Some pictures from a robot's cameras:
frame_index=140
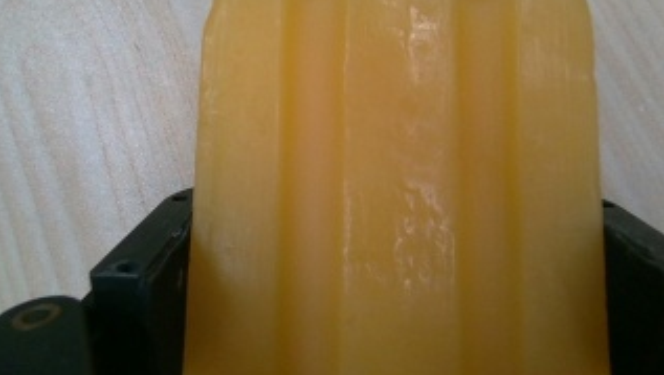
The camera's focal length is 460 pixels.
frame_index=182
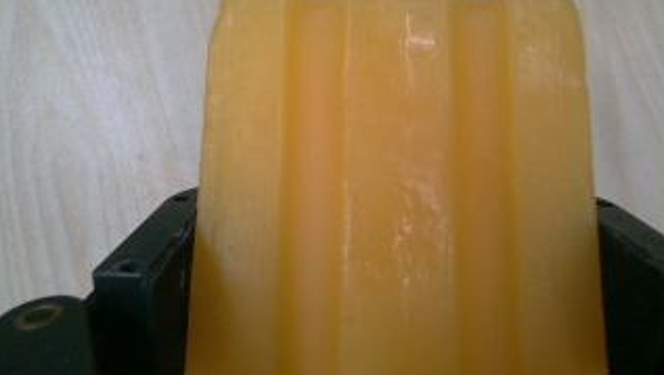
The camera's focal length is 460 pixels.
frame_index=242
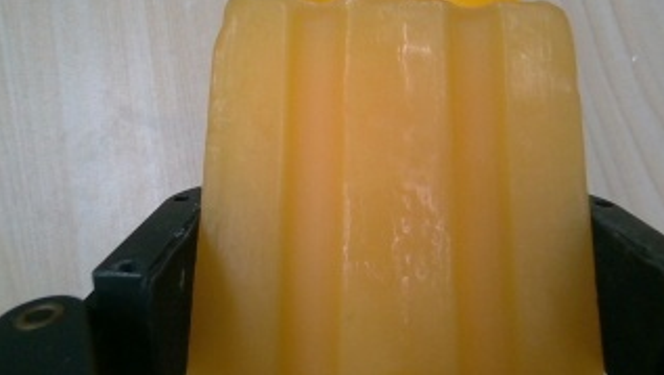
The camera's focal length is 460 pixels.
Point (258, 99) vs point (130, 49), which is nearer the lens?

point (258, 99)

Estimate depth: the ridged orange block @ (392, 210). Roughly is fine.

8 cm

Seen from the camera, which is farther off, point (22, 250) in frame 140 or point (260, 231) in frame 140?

point (22, 250) in frame 140

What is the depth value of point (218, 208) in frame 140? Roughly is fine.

7 cm

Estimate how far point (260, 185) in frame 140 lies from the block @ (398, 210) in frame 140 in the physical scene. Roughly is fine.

2 cm

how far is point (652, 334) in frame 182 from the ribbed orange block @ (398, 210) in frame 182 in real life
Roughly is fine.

4 cm

